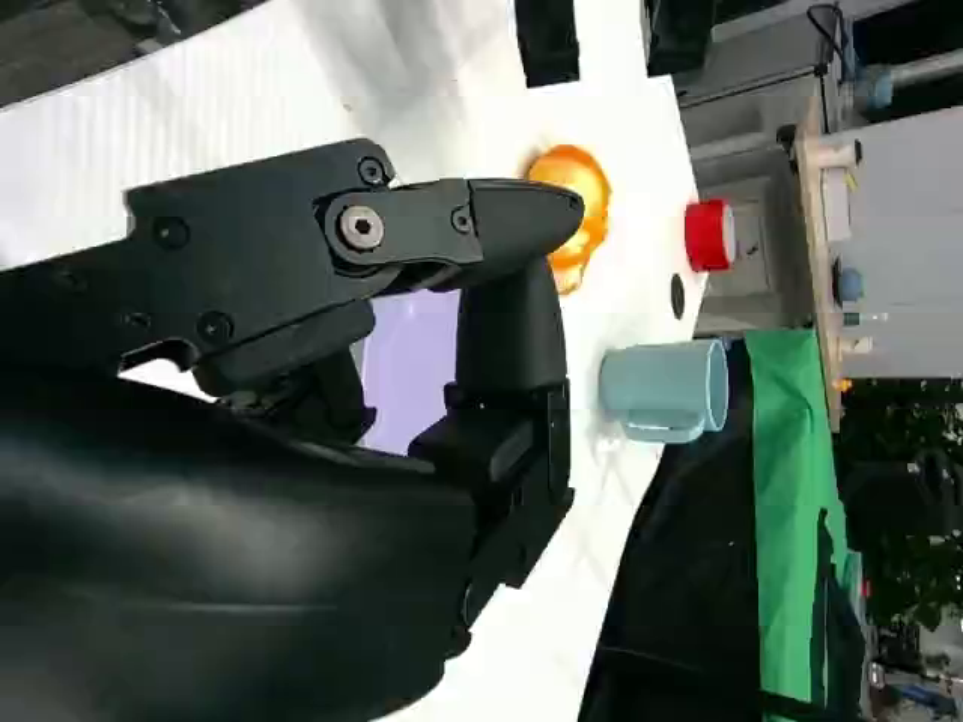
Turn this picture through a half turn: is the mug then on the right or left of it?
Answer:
left
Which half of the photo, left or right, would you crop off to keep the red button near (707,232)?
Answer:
left
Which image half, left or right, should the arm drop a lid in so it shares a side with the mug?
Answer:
right
